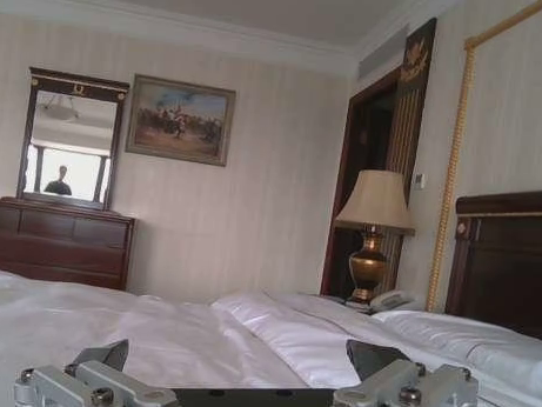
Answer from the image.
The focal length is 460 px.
The width of the framed painting is 2.6 feet.
